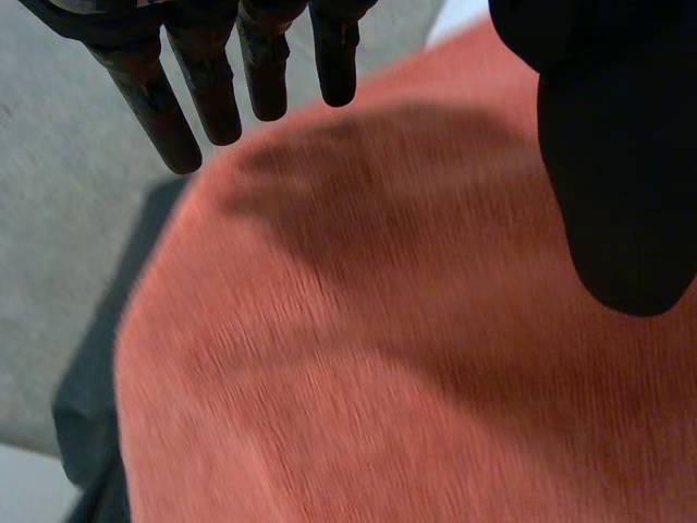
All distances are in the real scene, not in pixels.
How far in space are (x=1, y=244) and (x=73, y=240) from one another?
0.215 ft

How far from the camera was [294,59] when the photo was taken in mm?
543

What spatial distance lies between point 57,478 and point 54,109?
15.30 inches

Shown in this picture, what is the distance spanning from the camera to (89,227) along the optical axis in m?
0.475

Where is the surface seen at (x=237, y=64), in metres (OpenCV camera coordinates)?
(-0.135, -0.243, 0.516)

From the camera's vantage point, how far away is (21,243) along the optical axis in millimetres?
453

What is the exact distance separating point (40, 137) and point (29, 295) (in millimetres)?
170

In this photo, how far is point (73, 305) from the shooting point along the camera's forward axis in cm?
47.5

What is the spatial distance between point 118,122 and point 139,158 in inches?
1.73

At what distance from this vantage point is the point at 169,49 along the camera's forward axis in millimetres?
486

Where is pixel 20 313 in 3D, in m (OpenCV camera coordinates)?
(-0.356, 0.052, 0.458)

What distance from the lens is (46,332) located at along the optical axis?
1.535 ft

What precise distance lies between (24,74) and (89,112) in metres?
0.066

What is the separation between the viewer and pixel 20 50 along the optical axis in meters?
0.440

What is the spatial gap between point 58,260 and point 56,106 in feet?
0.547

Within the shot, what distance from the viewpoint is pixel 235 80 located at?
1.696ft

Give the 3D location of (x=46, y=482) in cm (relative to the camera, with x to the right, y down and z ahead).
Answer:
(-30.6, 21.9, 42.8)

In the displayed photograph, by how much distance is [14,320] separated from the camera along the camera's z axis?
0.457 meters
